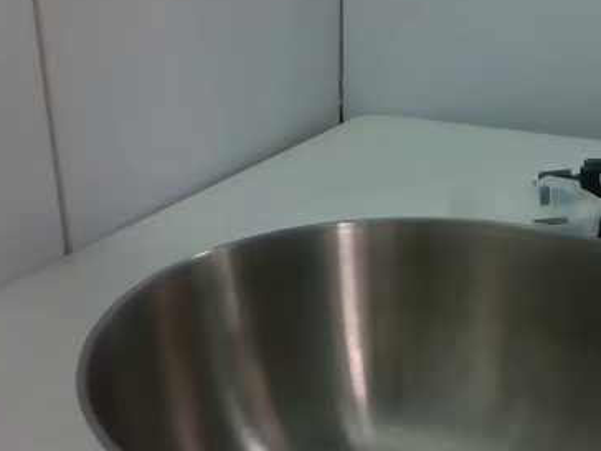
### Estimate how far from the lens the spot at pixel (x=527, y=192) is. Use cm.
71.5

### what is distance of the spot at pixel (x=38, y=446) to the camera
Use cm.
41.7

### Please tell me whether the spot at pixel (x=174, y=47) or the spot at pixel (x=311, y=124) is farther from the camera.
spot at pixel (x=311, y=124)

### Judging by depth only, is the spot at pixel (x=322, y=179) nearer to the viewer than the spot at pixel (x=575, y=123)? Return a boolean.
true

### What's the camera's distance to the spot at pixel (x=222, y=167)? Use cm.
75.9

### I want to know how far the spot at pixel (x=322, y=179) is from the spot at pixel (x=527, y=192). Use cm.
15.0

